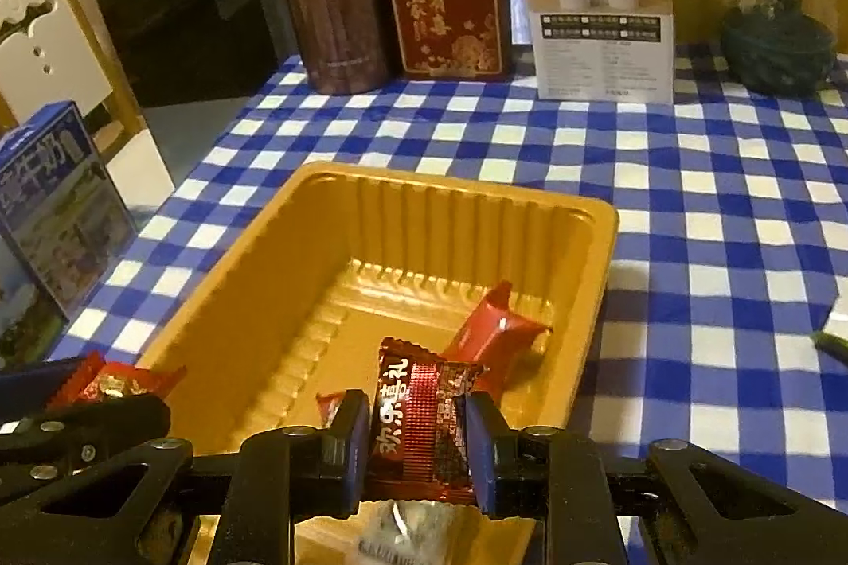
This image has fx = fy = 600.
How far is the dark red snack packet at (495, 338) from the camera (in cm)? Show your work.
True size: about 3.4 cm
Opposite edges: (467, 318), (519, 354)
Apparent size = sqrt((519 - 467)^2 + (354 - 318)^2) = 63 px
Distance from the camera = focal length * true size / apparent size = 600 * 3.4 / 63 = 32.4 cm
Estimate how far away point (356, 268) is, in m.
0.418
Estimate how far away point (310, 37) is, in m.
0.596
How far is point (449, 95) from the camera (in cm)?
58.7
